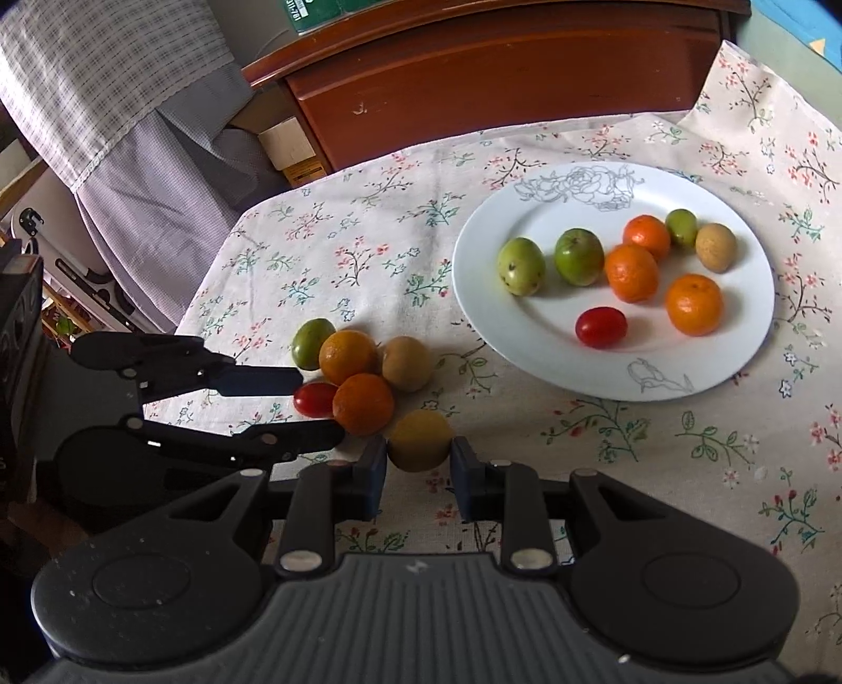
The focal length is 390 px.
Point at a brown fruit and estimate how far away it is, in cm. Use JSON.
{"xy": [408, 362], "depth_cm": 19.9}
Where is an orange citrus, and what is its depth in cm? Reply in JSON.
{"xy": [694, 298], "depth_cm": 15.3}
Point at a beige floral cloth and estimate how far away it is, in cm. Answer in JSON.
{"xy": [355, 248], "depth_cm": 31.2}
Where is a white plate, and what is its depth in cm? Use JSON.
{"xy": [656, 364], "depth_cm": 16.0}
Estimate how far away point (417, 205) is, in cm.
31.5
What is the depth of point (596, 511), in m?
0.068
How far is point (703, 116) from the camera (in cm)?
24.2
